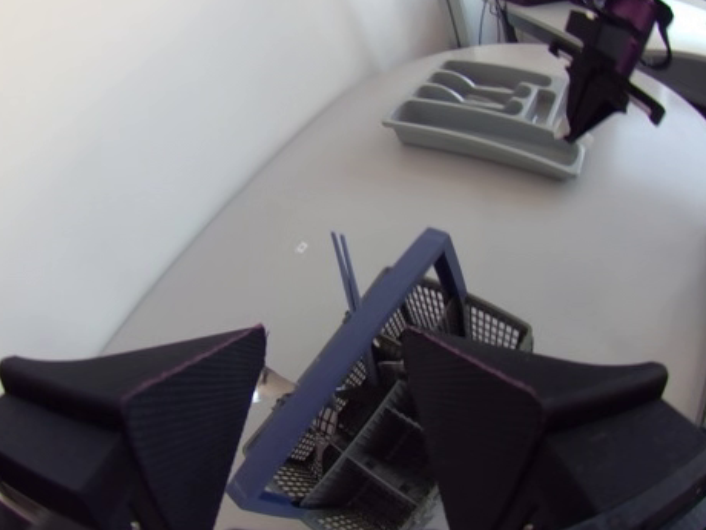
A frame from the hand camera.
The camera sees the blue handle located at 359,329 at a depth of 18.6 centimetres.
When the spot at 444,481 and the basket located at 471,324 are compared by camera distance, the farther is the basket located at 471,324.
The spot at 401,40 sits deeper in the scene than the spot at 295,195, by 31.9 centimetres.
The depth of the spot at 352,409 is 29.4 centimetres.
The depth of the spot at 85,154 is 45.5 centimetres.
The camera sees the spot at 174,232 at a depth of 65.1 centimetres.
